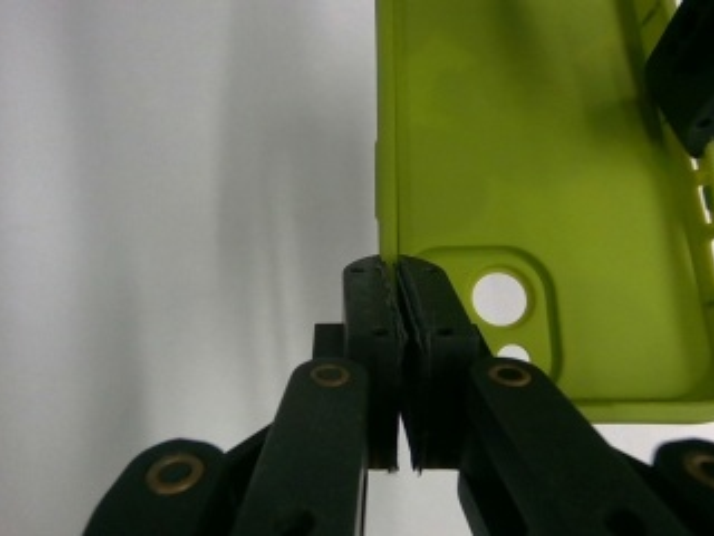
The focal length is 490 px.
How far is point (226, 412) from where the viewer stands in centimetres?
16.2

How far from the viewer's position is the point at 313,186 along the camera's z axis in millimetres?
190

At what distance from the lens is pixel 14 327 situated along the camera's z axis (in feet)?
0.448

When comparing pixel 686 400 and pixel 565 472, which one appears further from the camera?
pixel 686 400

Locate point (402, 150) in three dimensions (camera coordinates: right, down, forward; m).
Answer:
(0.012, -0.031, 0.127)

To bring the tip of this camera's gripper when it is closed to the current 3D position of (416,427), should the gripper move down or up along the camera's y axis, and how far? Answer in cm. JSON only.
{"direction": "down", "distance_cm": 2.0}

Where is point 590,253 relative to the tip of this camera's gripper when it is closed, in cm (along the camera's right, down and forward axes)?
(5.0, -1.0, 0.6)

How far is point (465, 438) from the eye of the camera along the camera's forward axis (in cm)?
7.6

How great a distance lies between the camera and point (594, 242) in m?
0.119

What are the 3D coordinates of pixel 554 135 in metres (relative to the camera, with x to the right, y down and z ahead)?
(0.051, -0.034, 0.126)

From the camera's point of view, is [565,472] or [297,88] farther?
[297,88]

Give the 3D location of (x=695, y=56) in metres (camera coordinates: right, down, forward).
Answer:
(0.072, -0.045, 0.104)

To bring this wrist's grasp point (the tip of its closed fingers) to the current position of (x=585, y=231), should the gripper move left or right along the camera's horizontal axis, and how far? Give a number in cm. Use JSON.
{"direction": "right", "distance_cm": 4.9}

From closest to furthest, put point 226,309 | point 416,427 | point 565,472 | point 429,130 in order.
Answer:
point 565,472 → point 416,427 → point 429,130 → point 226,309

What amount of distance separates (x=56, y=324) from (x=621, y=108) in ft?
0.556

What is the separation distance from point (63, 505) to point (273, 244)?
0.337 feet

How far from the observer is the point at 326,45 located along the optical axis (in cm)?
20.1

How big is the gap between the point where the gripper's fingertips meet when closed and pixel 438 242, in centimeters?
2.1

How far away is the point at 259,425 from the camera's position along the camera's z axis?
0.167 m

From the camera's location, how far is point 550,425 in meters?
0.061

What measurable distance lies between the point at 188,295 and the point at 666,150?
0.145m

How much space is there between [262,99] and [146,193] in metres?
0.057

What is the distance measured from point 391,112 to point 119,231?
96 millimetres

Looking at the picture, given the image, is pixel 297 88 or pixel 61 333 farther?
pixel 297 88

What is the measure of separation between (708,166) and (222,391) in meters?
0.151

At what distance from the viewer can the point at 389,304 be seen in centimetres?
8.4

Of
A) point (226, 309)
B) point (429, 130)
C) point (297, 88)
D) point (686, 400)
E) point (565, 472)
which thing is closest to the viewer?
point (565, 472)
